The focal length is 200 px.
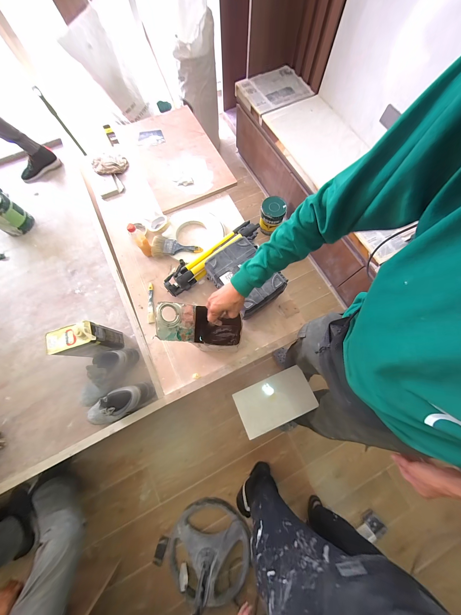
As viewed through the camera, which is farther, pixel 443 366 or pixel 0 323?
pixel 0 323

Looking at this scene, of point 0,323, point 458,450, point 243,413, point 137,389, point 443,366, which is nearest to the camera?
point 443,366

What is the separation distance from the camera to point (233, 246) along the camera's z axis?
772 millimetres

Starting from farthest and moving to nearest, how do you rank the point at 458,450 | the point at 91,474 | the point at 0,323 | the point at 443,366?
1. the point at 91,474
2. the point at 0,323
3. the point at 458,450
4. the point at 443,366

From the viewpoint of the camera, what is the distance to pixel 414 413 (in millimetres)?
316

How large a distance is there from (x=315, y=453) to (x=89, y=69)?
2.488 m

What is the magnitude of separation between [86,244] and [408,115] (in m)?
1.365

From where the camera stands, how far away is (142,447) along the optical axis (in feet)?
3.831

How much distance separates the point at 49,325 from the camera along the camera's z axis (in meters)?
1.022

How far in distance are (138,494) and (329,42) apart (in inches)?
129.74

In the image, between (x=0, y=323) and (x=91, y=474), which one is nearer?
(x=0, y=323)

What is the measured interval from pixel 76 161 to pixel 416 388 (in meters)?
1.810

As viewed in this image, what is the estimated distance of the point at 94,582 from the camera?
38.25 inches

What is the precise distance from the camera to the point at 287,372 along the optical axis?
0.959 m

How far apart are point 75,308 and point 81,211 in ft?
1.851

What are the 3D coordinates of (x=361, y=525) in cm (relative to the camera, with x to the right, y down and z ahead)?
(65.5, 109.3, 101.7)

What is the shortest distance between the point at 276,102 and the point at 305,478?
2283 mm

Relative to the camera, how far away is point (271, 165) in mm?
1341

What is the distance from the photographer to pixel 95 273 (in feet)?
3.582

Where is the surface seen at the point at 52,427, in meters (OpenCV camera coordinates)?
(-0.780, 0.526, 0.888)

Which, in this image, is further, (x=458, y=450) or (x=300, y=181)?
(x=300, y=181)

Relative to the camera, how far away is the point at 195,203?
97.9 cm

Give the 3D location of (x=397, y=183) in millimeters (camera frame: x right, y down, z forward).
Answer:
(191, -141, 232)
